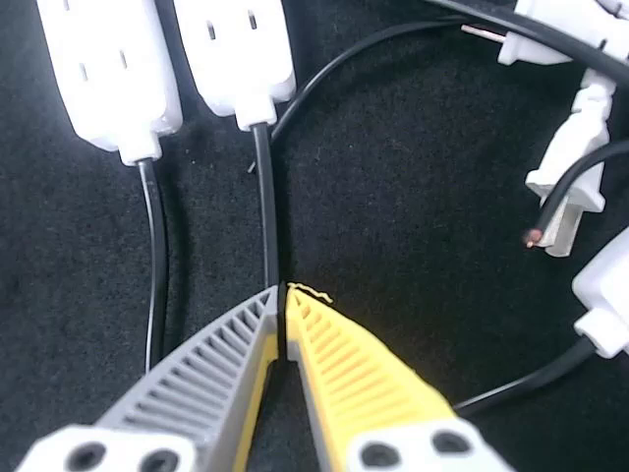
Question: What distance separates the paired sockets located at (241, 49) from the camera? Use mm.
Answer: Approximately 124 millimetres.

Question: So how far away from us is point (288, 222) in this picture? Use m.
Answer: Roughly 0.14 metres.

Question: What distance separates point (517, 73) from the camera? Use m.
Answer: 0.14 metres.

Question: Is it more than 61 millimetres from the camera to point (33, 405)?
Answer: Yes.

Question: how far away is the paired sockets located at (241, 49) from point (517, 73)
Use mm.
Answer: 84 millimetres

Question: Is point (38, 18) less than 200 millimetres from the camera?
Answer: Yes.

